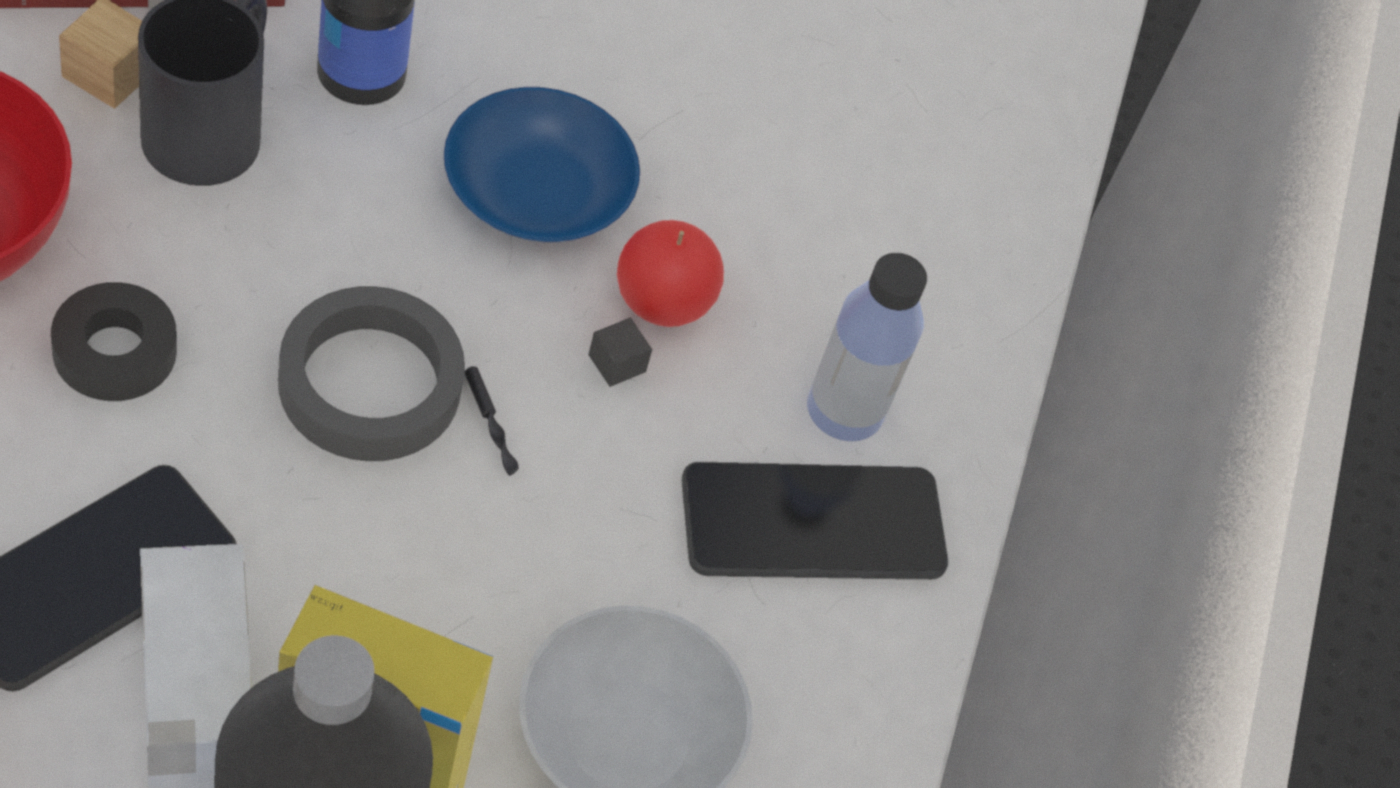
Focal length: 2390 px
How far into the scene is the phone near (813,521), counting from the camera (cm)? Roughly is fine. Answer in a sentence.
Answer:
Looking through the camera, the phone near (813,521) is about 134 cm away.
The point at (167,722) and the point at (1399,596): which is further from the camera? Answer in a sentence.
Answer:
Measured from the camera, the farther of the point at (167,722) and the point at (1399,596) is the point at (1399,596).
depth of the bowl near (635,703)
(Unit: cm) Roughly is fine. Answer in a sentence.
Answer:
The bowl near (635,703) lies at roughly 127 cm from the camera.
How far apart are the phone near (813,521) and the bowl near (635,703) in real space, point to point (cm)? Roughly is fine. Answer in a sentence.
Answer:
The segment joining the phone near (813,521) and the bowl near (635,703) has a length of 16 cm.
